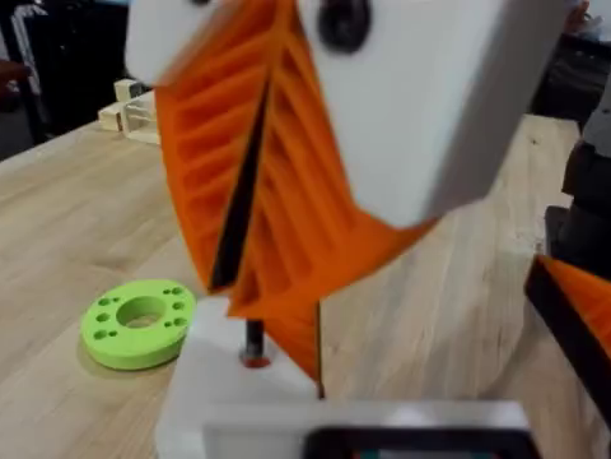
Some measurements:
Depth estimate for the white holder at pixel <232, 383>, please. Measure in inches. Digits only.
Answer: 4.8
Depth estimate for the point at <63, 246>, please. Measure in inches. Digits only.
Answer: 18.9
Depth estimate for the point at <415, 375>, please. Measure in inches. Digits only.
Answer: 13.9
Depth estimate for the point at <582, 232>, please. Measure in inches. Digits only.
Answer: 17.4
Depth estimate for the point at <577, 170>, please. Measure in inches. Digits only.
Answer: 16.3
Depth estimate for the point at <51, 379>, please. Measure in inches. Digits only.
Answer: 13.4
